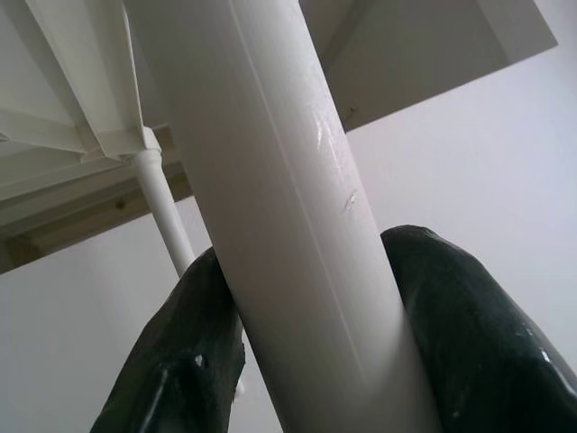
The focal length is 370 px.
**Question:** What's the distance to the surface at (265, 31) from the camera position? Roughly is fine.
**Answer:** 6 cm, roughly.

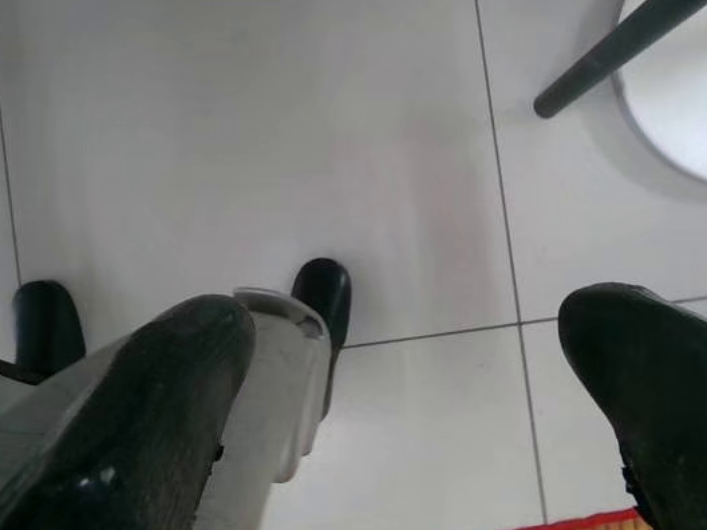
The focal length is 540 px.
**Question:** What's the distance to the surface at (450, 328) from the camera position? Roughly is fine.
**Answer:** 63 cm, roughly.

